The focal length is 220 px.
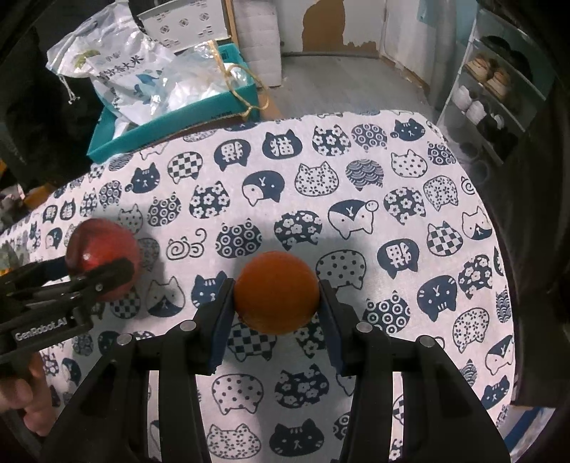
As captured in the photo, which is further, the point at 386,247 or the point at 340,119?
the point at 340,119

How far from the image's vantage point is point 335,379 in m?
0.134

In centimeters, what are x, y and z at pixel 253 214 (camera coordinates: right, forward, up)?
(-2.0, 19.8, 1.5)

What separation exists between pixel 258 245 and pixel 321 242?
5.3 cm

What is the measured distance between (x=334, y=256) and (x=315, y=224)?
32 mm

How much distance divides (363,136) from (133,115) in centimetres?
41.9

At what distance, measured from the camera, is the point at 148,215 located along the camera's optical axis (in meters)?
0.203

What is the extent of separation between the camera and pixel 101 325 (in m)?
0.159

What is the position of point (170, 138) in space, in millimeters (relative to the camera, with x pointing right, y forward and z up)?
(-188, 338, 165)

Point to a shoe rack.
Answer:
(492, 89)

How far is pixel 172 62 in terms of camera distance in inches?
10.82

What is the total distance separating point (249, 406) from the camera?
12.7 centimetres

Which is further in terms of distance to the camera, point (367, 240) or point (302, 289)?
point (367, 240)

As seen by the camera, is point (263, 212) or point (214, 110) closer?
point (263, 212)

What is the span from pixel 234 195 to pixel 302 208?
2.56 inches

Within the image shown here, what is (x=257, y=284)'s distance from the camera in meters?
0.101

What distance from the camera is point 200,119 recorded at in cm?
32.9

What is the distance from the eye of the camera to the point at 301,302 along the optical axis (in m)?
0.098

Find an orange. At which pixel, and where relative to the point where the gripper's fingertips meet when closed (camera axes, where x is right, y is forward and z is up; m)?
[276,297], offset (-0.001, -0.032, 0.006)
